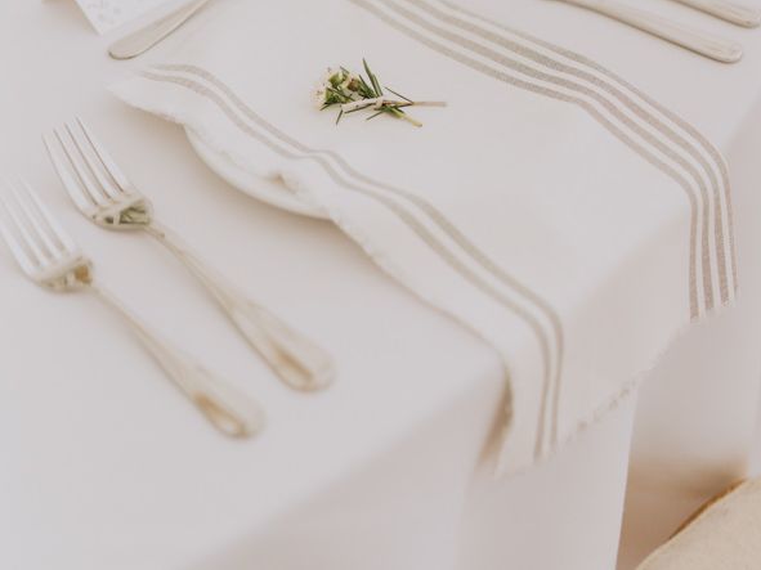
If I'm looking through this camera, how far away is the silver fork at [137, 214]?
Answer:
72.4 cm
